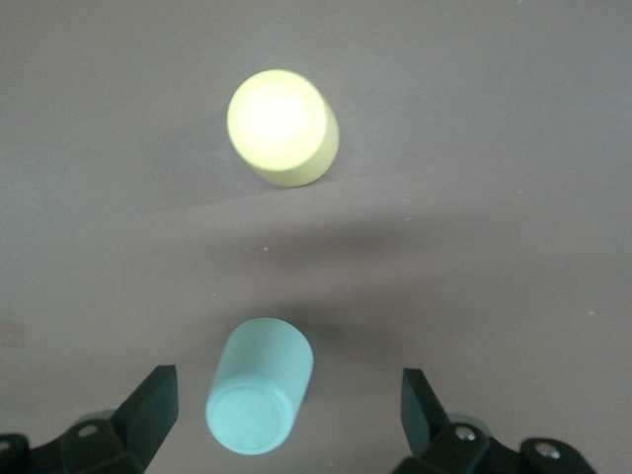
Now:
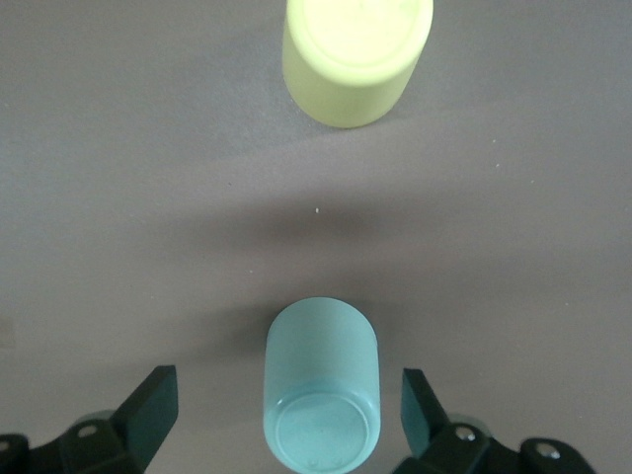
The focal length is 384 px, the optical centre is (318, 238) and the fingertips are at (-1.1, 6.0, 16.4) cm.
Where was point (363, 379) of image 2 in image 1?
[285, 381]
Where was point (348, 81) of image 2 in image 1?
[270, 168]
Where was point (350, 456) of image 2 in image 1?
[268, 439]
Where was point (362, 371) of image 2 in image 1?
[286, 375]
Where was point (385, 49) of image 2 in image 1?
[292, 150]
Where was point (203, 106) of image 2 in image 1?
[181, 166]
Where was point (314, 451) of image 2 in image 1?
[242, 434]
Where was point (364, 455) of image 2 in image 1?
[280, 439]
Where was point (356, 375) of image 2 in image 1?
[280, 378]
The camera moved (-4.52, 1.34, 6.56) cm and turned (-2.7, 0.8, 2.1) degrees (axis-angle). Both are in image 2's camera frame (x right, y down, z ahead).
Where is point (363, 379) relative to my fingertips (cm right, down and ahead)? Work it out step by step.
Match in image 1: (285, 381)
Lens distortion: small
With the camera's turn undone = (285, 381) rotated by (2.7, -0.8, -2.1) degrees = (285, 362)
Disparity in x = 285 − 363 = -78 px
Pixels from centre = 285 − 318 = -33 px
Depth = (focal length × move right − pixels from centre × move ahead) / disparity = (384 × (-4.52) − (-33) × 6.56) / (-78) = (-1735.68 − (-216.48)) / (-78) = -1519.2 / (-78) = 19.5 cm
Right of the camera = (x − centre x) × depth / focal length = (363 − 318) × 19.5 / 384 = 2.3 cm
Down from the camera = (y − centre y) × depth / focal length = (379 − 238) × 19.5 / 384 = 7.2 cm
From the fingertips = (right, down, depth) − fingertips = (2.3, 7.2, 19.5) − (-1.1, 6.0, 16.4) = (3.4, 1.2, 3.1) cm
Between the fingers? no
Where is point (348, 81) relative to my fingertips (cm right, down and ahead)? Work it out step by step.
Match in image 1: (270, 168)
Lens distortion: small
With the camera's turn undone = (270, 168) rotated by (2.7, -0.8, -2.1) degrees = (261, 151)
Disparity in x = 261 − 348 = -87 px
Pixels from centre = 261 − 318 = -57 px
Depth = (focal length × move right − pixels from centre × move ahead) / disparity = (384 × (-4.52) − (-57) × 6.56) / (-87) = (-1735.68 − (-373.92)) / (-87) = -1361.76 / (-87) = 15.7 cm
Right of the camera = (x − centre x) × depth / focal length = (348 − 318) × 15.7 / 384 = 1.2 cm
Down from the camera = (y − centre y) × depth / focal length = (81 − 238) × 15.7 / 384 = -6.4 cm
From the fingertips = (right, down, depth) − fingertips = (1.2, -6.4, 15.7) − (-1.1, 6.0, 16.4) = (2.3, -12.4, -0.7) cm
Between the fingers? no
